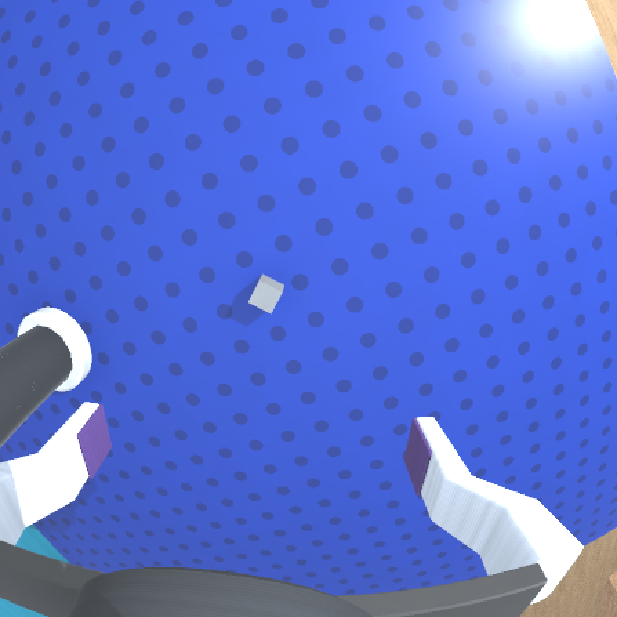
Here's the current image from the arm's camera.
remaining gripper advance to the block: 0.201 meters
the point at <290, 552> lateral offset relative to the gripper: right: 0.012 meters
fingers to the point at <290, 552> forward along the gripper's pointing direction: 0.225 meters
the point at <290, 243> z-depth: 0.326 meters
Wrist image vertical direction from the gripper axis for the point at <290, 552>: down
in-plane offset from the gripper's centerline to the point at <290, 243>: right: 0.012 meters and up: 0.027 meters
